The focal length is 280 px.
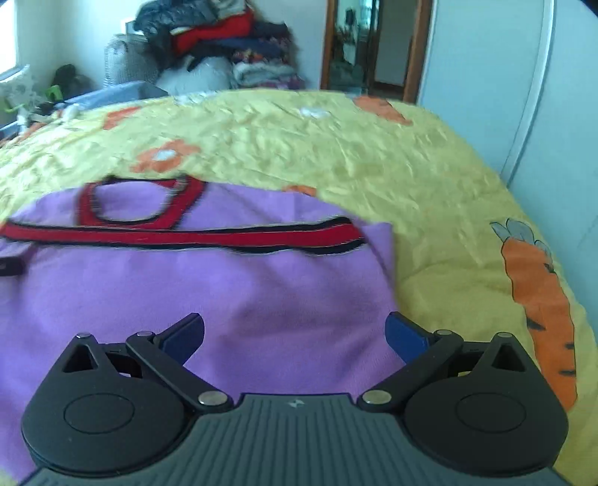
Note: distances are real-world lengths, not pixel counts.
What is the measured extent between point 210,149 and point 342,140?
182 mm

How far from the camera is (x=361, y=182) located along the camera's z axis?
0.29 meters

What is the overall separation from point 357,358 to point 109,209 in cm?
26.7

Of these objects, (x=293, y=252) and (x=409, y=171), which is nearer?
(x=293, y=252)

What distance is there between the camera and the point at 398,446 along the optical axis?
0.136 ft

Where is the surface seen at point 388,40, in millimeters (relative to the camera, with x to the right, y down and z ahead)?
(1227, -2851, 2837)

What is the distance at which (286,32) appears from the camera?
1.64 m

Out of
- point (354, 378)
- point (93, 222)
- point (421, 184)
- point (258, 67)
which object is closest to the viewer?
point (354, 378)

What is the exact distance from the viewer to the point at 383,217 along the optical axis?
247 mm

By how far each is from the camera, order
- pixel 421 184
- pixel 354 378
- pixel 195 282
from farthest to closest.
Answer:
pixel 421 184 > pixel 195 282 > pixel 354 378

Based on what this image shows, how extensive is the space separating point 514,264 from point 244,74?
1.96 meters

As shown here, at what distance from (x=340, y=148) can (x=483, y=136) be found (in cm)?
65.9

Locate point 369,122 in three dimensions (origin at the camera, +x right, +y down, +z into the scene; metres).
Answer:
(0.124, -0.223, 0.434)

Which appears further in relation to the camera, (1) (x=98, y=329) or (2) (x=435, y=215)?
(2) (x=435, y=215)

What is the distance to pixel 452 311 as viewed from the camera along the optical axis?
6.91 inches

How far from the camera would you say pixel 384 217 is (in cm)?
24.7

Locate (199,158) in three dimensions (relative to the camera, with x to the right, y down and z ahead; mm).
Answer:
(-123, -118, 325)

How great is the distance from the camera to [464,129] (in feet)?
2.58

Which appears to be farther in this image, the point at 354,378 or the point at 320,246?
the point at 320,246

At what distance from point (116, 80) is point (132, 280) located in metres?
1.98

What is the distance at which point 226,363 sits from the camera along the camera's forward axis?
0.14 metres

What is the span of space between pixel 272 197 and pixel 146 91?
92.0 cm

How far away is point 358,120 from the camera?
1.434 feet
